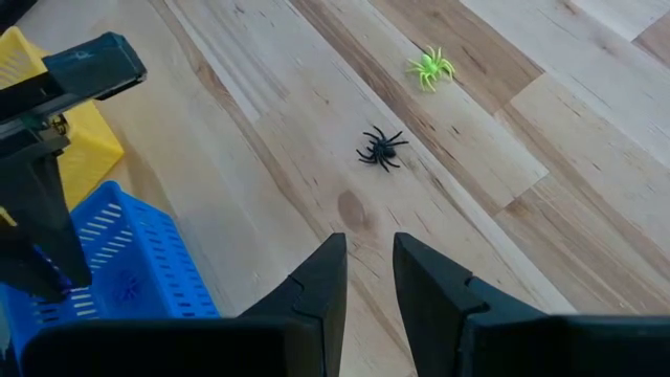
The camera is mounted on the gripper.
[request] A gripper heading camera-right to come level with the green spider at column 433, row 63 halts here. Which error is this, overshot or stopped short?
[reply] Stopped short
[request] Cutting away the image from the top down, is the black spider at column 382, row 152 gone before the green spider at column 433, row 63?
[reply] No
[request] Which is nearer to bumping into the bottom border of the picture: the green spider at column 433, row 63 or the black spider at column 382, row 152?
[reply] The black spider
